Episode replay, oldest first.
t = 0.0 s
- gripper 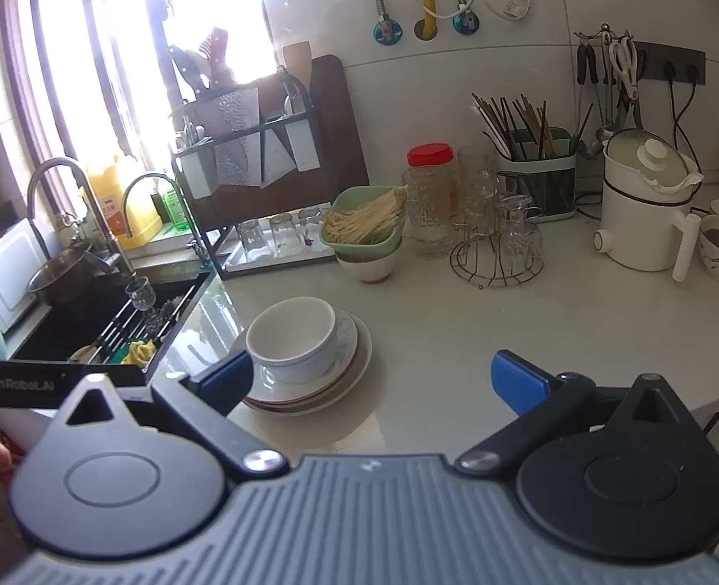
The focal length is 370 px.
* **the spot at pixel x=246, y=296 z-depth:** 0.69 m
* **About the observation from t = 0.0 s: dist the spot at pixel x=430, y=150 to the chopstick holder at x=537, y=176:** 0.22 m
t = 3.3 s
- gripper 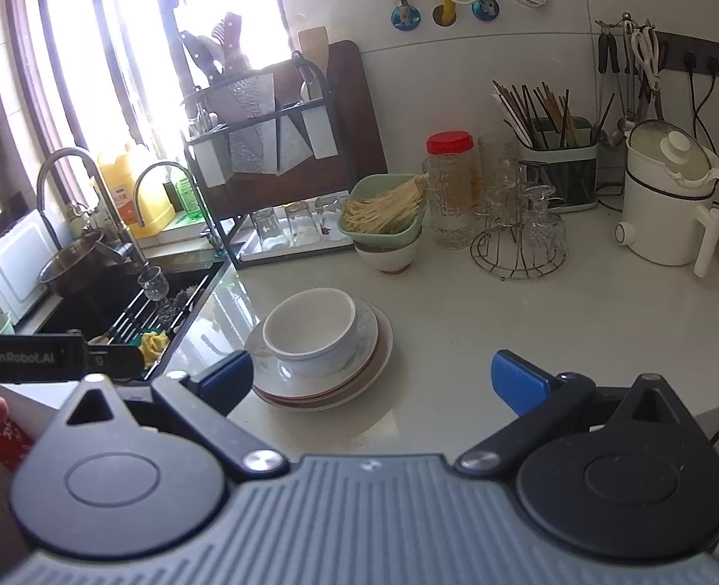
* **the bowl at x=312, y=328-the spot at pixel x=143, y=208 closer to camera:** The bowl at x=312, y=328
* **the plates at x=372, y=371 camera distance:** 0.41 m
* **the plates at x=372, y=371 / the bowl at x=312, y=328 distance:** 0.12 m
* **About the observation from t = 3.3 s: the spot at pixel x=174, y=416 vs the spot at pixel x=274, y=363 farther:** The spot at pixel x=274, y=363
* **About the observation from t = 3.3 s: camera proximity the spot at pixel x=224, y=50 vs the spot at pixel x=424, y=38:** The spot at pixel x=224, y=50
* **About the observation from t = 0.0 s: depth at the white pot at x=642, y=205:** 0.42 m
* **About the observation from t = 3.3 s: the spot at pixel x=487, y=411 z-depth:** 0.38 m
